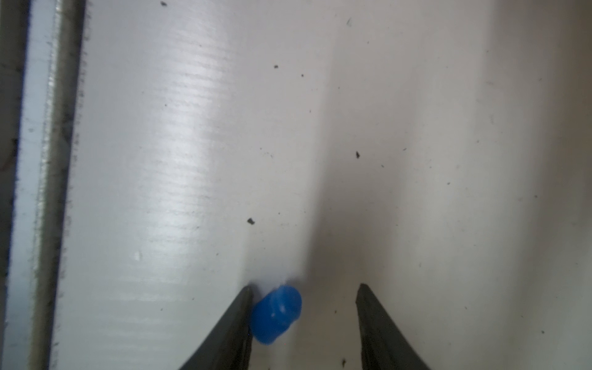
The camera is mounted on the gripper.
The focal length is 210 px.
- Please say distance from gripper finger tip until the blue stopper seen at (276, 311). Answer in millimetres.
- 15mm in a straight line.
